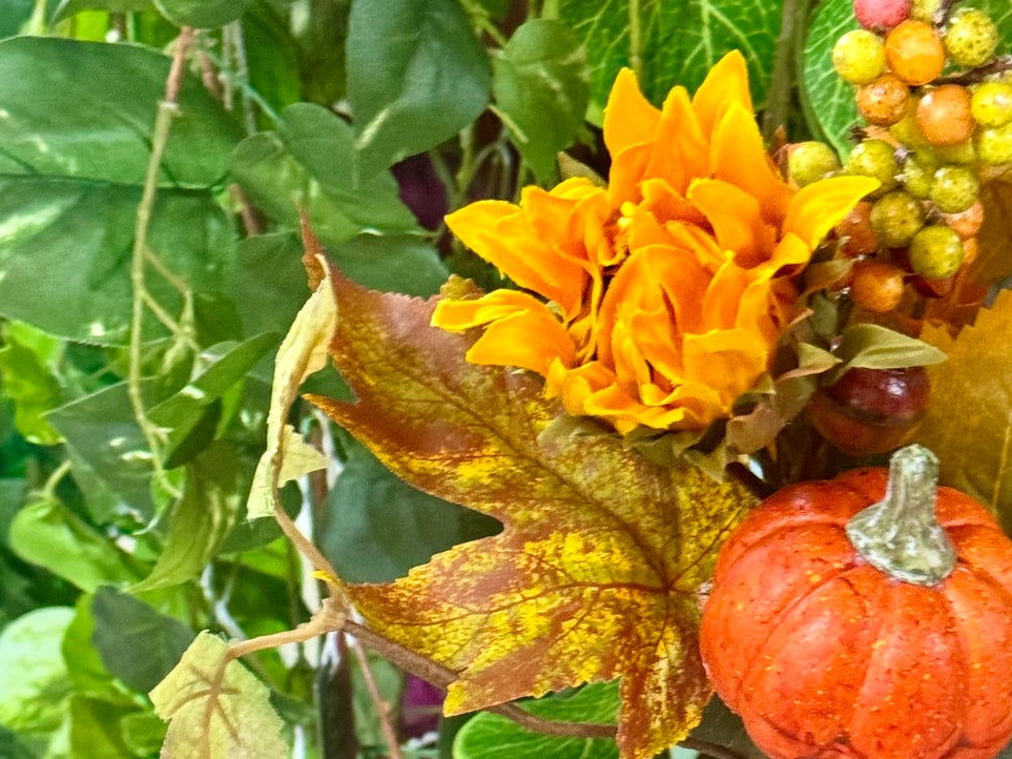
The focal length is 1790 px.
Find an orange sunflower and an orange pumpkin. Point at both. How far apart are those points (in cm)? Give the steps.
Orange sunflower: at (651, 262), depth ≈ 32.4 cm
Orange pumpkin: at (873, 627), depth ≈ 33.7 cm
Difference in the image plane ≈ 7.8 cm
Depth difference = 33.7 - 32.4 = 1.3 cm
Straight-line distance = sqrt(difference in the image plane^2 + depth difference^2) = sqrt(7.8^2 + 1.3^2) = 7.9 cm
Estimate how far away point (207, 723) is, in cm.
39.1
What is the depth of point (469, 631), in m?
0.366
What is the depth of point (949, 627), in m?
0.336
